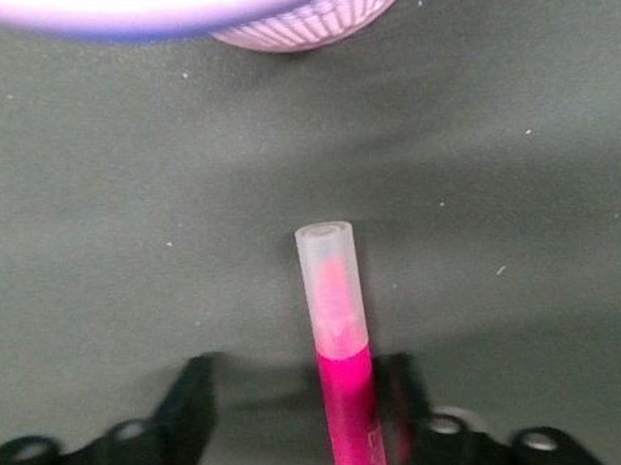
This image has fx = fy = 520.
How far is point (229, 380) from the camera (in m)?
0.158
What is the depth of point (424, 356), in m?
0.154
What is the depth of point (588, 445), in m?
0.160
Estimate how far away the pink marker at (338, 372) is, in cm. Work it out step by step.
True size ≈ 1.5 cm
Opposite edges: (319, 376), (371, 368)
Size in the image = sqrt((371 - 319)^2 + (376 - 368)^2) = 53 px
Depth = focal length * true size / size in the image = 520 * 1.5 / 53 = 14.7 cm
